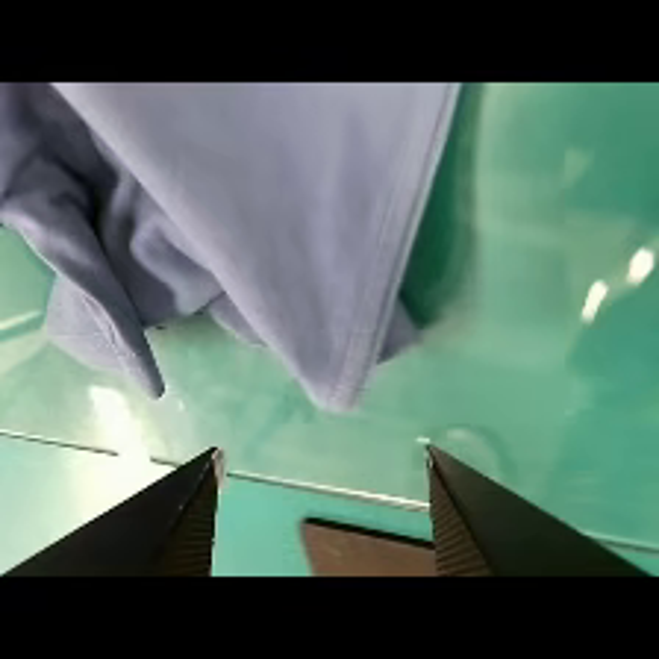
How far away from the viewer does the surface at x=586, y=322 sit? 20 centimeters
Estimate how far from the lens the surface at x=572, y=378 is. 21 centimeters
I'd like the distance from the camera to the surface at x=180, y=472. 15 centimeters
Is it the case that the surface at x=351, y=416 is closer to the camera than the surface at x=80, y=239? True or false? false
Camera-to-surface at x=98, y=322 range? 24 centimeters
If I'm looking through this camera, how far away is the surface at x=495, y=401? 23 centimeters
